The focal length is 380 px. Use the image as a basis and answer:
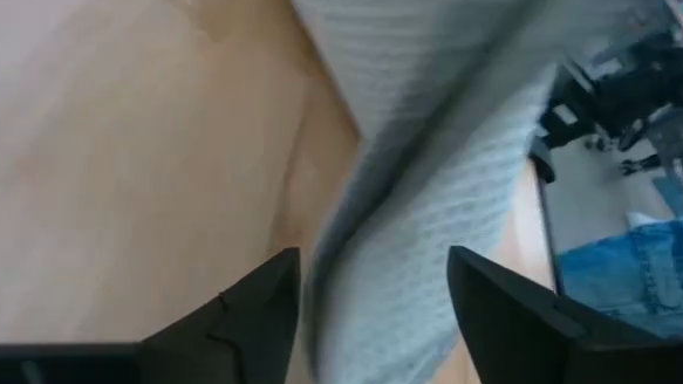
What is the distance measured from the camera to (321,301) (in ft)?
0.47

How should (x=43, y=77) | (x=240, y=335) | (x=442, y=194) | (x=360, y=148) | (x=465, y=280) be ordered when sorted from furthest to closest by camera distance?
(x=360, y=148) > (x=442, y=194) > (x=43, y=77) > (x=465, y=280) > (x=240, y=335)

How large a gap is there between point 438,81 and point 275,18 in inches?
3.78

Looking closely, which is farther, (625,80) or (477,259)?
(625,80)

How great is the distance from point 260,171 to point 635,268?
2.310 feet

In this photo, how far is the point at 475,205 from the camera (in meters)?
0.16

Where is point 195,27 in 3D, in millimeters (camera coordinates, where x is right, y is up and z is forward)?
(-63, 70, 162)

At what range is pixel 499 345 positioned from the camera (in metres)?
0.08

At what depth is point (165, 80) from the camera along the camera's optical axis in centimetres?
14.4

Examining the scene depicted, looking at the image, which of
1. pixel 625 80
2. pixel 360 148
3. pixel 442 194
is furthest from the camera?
pixel 625 80

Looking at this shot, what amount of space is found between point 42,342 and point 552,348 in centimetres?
11.6

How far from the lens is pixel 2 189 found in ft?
0.33

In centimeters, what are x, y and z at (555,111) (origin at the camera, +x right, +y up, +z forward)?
(31.2, 11.7, 55.1)

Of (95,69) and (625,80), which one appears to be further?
(625,80)

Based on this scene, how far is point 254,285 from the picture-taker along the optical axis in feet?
0.26

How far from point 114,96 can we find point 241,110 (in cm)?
4.8

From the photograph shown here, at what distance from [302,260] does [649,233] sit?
26.31 inches

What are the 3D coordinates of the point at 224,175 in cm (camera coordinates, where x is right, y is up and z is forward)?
(-4.5, 0.6, 14.4)

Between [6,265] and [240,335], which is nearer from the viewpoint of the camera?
[240,335]

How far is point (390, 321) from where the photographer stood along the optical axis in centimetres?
15.0

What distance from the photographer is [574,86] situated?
52.4cm

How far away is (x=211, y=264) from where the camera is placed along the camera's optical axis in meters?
0.13
